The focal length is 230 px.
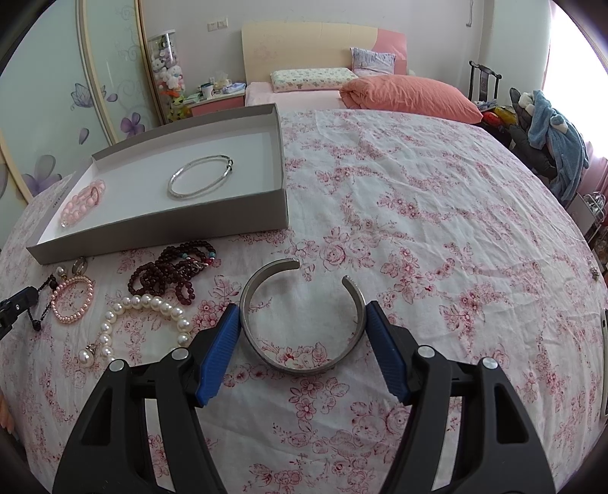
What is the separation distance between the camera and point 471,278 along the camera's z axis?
13.5 centimetres

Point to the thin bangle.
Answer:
[200,177]

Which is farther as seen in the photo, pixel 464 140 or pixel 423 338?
pixel 464 140

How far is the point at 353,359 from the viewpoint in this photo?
109 millimetres

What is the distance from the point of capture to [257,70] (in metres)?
1.55

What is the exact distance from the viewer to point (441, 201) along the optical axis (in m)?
0.19

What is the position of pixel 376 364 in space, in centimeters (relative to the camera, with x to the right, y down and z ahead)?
(3.8, 6.1, 10.7)

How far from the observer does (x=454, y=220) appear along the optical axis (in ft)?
0.56

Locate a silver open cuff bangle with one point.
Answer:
(300, 361)

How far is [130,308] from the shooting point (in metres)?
0.13

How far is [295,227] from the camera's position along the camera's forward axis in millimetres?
169

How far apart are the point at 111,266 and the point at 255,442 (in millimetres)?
173

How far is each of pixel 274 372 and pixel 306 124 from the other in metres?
0.30

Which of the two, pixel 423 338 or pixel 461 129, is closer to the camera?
pixel 423 338

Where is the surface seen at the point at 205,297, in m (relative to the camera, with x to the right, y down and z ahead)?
(-0.061, 0.031, 0.134)

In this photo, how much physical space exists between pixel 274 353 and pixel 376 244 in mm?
97

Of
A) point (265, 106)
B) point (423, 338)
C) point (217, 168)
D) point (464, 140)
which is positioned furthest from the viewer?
point (464, 140)

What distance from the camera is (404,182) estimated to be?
20.4 cm

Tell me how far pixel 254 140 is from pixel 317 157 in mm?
88

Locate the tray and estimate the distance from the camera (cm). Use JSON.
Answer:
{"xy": [171, 232], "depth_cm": 14.9}
